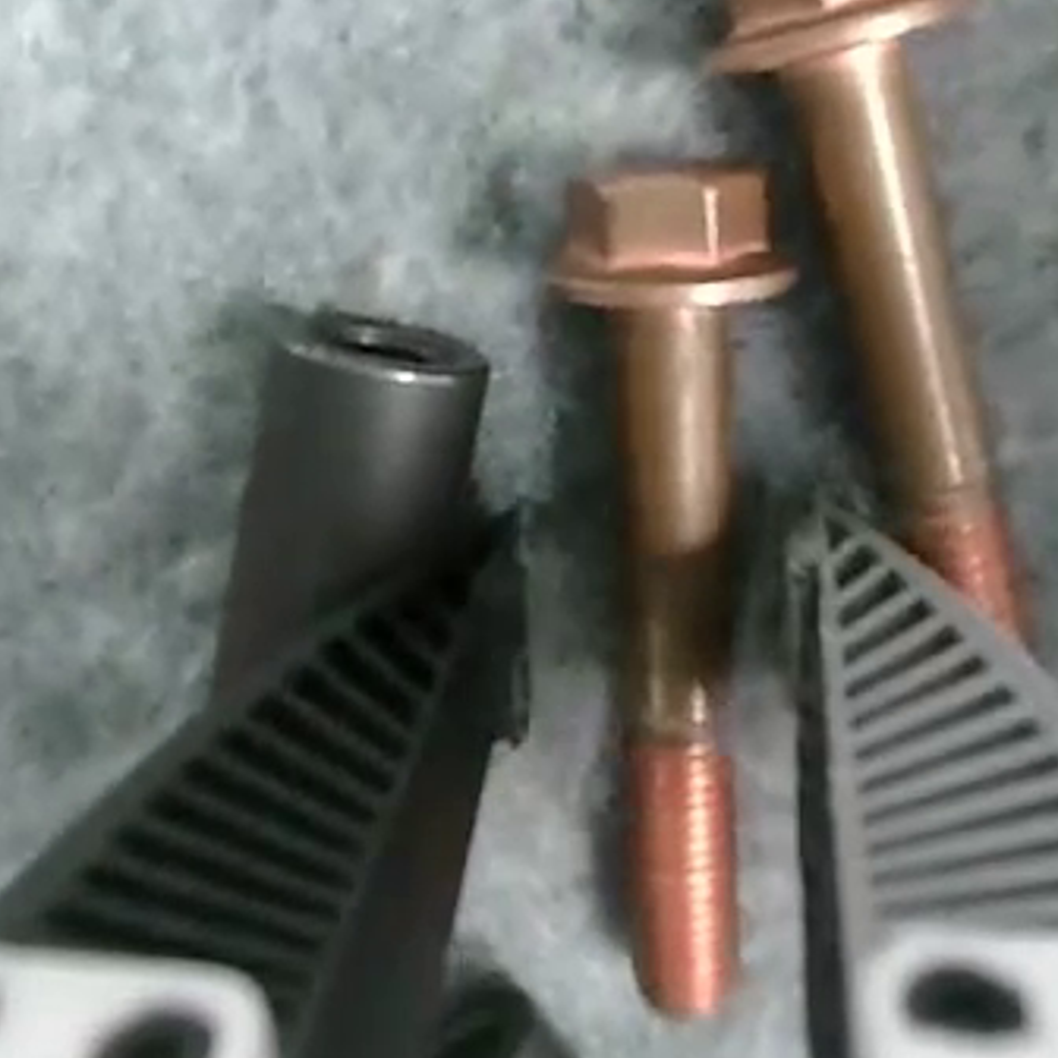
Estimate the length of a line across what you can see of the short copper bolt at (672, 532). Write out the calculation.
Real span ≈ 7.4 cm
Endpoints: (672, 168), (672, 1015)
Apparent span = 1015 − 168 = 847 px
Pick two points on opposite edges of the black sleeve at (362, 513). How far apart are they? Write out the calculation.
Real span ≈ 1.8 cm
Endpoints: (244, 494), (462, 529)
Apparent span = √((462 − 244)² + (529 − 494)²) = 221 px
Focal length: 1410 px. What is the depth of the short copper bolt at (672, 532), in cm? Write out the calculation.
Distance from the camera = focal length × real span ÷ apparent span = 1410 × 7.4 ÷ 847 = 12.3 cm
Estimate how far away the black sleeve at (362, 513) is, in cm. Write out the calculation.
Distance from the camera = focal length × real span ÷ apparent span = 1410 × 1.8 ÷ 221 = 11.5 cm
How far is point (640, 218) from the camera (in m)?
0.11
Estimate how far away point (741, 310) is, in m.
0.12
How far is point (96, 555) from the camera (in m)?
0.13
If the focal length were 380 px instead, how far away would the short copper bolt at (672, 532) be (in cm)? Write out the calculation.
Distance from the camera = focal length × real span ÷ apparent span = 380 × 7.4 ÷ 847 = 3.3 cm
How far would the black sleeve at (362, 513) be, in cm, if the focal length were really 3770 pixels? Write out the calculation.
Distance from the camera = focal length × real span ÷ apparent span = 3770 × 1.8 ÷ 221 = 30.7 cm
